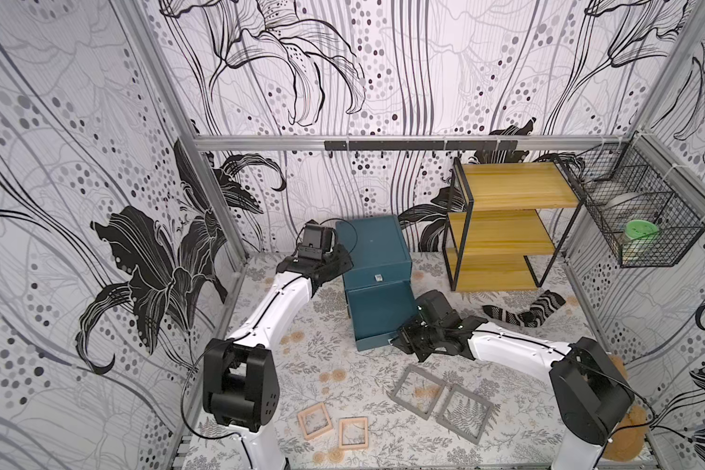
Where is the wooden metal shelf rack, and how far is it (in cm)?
(507, 225), 108.1 cm
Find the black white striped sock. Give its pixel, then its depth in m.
(550, 300), 1.075 m
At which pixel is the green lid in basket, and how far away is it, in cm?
(634, 229), 80.9 cm
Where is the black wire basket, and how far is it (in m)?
(642, 210), 0.910 m
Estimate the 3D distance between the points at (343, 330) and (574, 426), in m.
0.67
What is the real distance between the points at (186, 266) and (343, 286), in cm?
43.3
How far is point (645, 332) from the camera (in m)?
0.92
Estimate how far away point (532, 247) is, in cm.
100.8
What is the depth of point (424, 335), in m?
0.77
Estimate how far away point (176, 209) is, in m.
0.89
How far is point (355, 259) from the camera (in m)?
0.92
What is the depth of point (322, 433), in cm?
84.4
